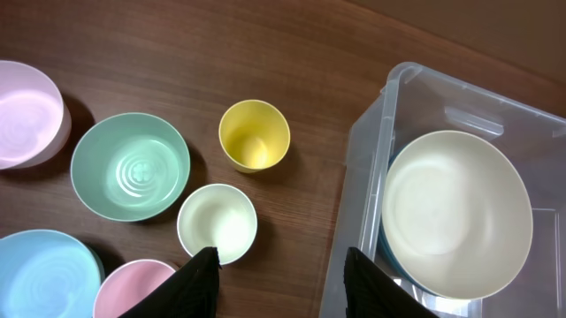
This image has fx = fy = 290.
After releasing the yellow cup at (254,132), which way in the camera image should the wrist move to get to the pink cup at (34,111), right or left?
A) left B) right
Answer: A)
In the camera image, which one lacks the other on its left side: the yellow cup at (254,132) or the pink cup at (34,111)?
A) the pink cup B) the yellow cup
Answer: A)
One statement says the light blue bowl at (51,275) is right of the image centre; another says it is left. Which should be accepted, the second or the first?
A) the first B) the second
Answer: B)
